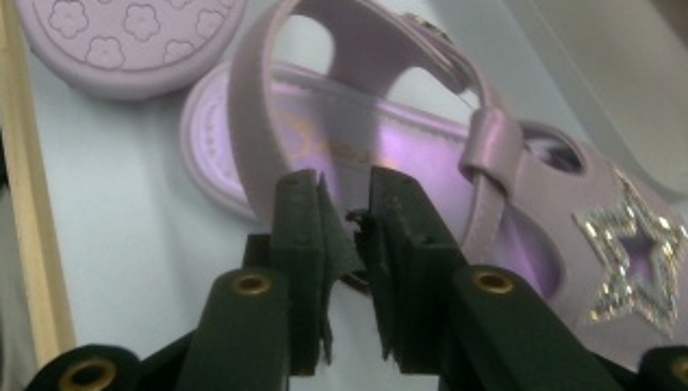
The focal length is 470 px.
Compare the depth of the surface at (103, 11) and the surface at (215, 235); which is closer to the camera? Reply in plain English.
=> The surface at (103, 11), by the look of it.
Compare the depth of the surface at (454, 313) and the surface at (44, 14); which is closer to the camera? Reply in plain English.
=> The surface at (454, 313), by the look of it.
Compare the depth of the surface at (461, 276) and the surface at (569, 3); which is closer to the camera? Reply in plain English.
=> The surface at (461, 276), by the look of it.
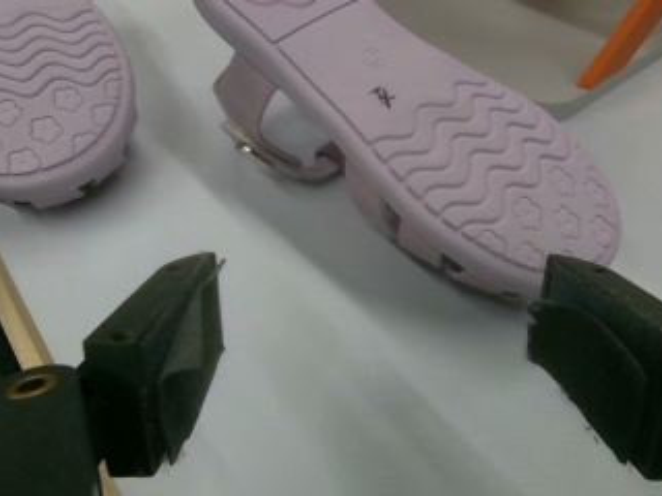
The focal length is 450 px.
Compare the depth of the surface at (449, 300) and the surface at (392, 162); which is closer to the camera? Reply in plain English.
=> The surface at (392, 162), by the look of it.
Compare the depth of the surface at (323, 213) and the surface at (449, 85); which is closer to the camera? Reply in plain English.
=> The surface at (449, 85), by the look of it.
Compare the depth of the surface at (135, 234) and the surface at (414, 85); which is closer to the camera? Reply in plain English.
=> The surface at (414, 85), by the look of it.
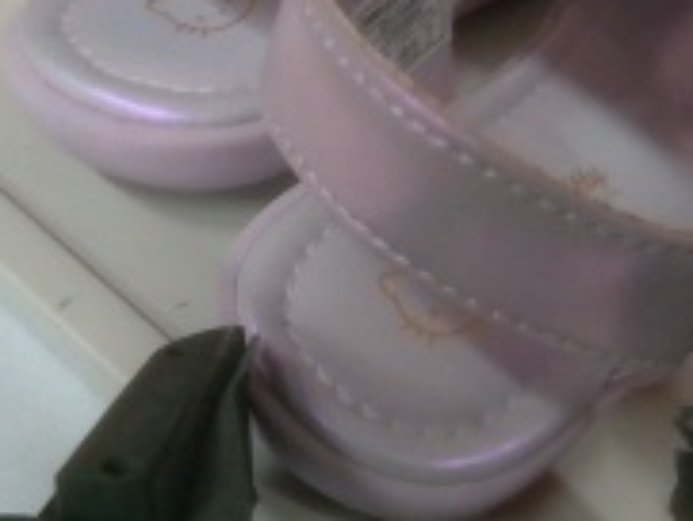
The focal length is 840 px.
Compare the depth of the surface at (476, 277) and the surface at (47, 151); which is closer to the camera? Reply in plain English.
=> The surface at (476, 277), by the look of it.
